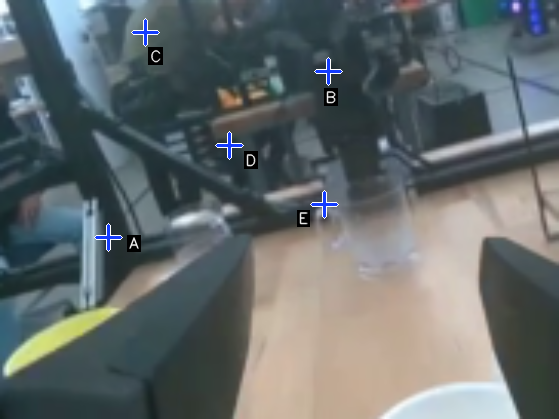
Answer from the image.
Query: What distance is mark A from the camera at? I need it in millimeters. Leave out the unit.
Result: 807
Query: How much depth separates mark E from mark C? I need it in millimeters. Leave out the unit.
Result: 1550
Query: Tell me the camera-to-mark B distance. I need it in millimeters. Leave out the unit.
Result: 594
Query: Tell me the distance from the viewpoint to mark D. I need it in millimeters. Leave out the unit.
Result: 2244
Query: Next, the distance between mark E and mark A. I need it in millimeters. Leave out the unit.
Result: 300
